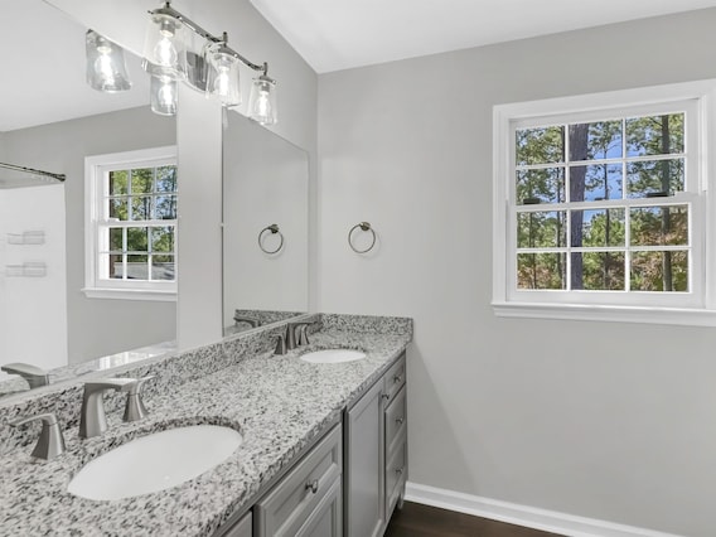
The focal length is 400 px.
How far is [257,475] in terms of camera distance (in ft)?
2.80

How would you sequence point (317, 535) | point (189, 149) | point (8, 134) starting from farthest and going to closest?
point (189, 149), point (317, 535), point (8, 134)

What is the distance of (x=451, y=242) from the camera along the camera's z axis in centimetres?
224

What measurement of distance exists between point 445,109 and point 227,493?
6.89ft

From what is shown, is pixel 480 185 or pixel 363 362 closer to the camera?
pixel 363 362

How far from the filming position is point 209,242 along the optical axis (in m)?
1.62

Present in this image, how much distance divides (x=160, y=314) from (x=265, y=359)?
0.59 m

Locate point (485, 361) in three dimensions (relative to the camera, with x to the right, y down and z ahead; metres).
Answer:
(0.69, 0.50, 2.21)

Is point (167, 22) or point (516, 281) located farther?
point (516, 281)

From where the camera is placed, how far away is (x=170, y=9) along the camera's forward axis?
123cm

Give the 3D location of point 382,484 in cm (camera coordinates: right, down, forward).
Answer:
(11, 97, 182)

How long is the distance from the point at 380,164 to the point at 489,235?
0.74 meters

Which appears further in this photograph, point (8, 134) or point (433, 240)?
point (433, 240)

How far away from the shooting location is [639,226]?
207 centimetres

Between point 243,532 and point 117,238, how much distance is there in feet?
3.04

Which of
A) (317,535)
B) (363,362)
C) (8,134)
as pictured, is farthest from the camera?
(363,362)

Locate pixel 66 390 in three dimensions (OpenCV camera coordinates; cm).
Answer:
(-79, 33, 106)

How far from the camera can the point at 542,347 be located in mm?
2130

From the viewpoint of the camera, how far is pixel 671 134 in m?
2.02

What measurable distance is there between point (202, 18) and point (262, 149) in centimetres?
61

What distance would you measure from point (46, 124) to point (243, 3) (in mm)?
1138

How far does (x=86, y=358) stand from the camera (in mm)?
1149

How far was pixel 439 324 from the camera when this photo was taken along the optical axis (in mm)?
2285
